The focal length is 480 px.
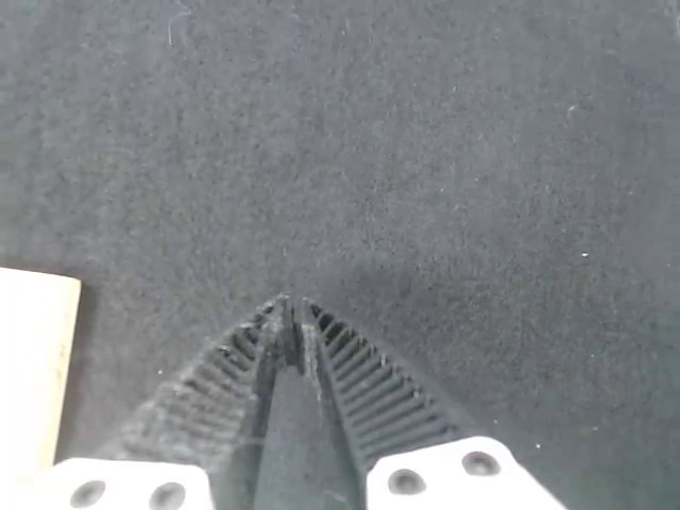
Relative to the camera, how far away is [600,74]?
158 mm

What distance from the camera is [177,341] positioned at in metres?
0.14

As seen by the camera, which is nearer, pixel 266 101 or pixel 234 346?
pixel 234 346

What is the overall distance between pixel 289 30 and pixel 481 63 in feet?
0.20

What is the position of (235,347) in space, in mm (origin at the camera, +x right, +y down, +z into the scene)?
(-21, 22, 105)

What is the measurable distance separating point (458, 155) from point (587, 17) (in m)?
0.06

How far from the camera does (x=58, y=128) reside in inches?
5.69

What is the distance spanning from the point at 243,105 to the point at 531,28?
96 mm

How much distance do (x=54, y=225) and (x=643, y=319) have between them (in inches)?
7.26

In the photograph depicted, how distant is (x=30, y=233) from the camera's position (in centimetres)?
14.3

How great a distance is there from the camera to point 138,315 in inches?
5.67

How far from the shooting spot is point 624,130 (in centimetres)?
15.7

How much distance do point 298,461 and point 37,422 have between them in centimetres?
7.6

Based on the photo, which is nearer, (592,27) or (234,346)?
(234,346)

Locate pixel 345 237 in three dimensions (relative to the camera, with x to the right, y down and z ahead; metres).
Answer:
(0.004, -0.003, 0.149)

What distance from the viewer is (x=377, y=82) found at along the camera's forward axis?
0.15 m

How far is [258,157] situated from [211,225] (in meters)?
0.03

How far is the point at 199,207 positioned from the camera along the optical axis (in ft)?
0.48

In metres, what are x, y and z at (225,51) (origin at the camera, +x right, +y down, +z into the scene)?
(-0.033, -0.060, 0.149)

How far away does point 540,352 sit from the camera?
15.2 cm

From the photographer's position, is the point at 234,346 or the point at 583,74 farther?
the point at 583,74
